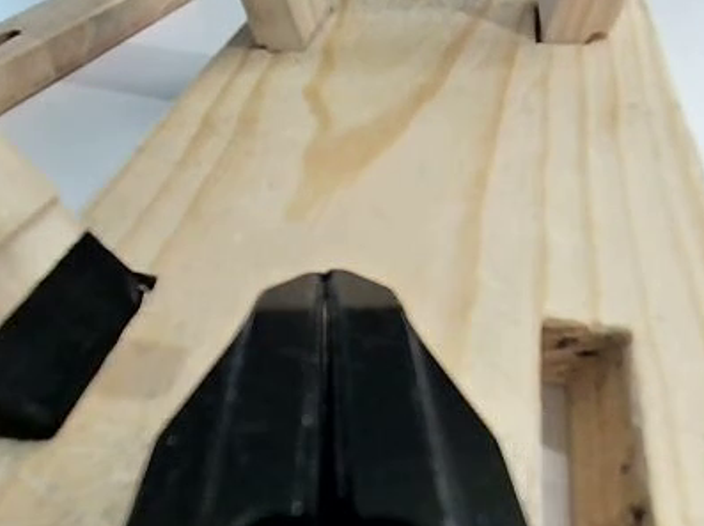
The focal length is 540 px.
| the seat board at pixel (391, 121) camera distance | 0.154 meters |
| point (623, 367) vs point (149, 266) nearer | Point (623, 367) |
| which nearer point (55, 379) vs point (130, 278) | Point (55, 379) |
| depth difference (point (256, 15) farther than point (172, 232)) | 0.048 meters |
